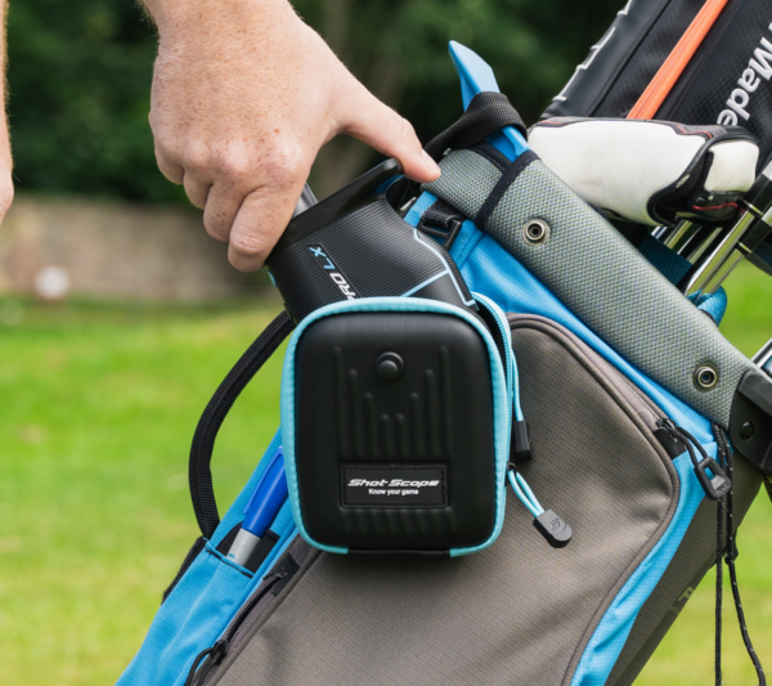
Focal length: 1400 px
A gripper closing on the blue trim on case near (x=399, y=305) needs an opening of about 112 mm.
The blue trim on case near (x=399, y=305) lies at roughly 680 mm from the camera.
